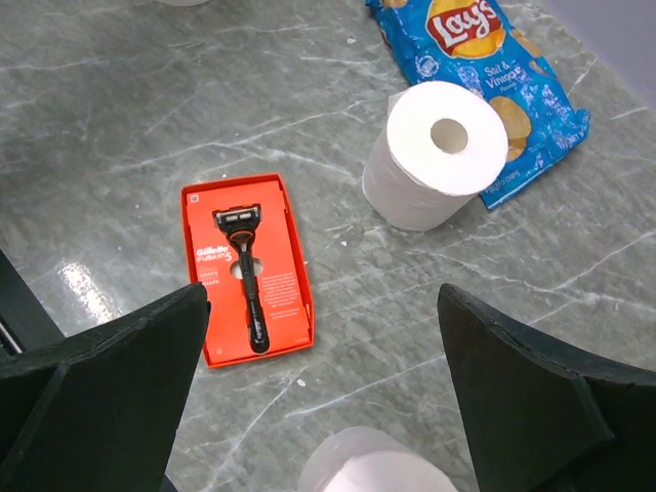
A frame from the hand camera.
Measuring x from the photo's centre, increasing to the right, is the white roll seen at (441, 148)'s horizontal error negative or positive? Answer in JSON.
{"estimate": "positive"}
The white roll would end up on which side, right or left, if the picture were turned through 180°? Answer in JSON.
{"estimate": "left"}
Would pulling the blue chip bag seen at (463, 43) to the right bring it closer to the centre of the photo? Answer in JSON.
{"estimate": "no"}
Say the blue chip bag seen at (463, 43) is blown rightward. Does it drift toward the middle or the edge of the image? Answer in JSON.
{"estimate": "the edge"}
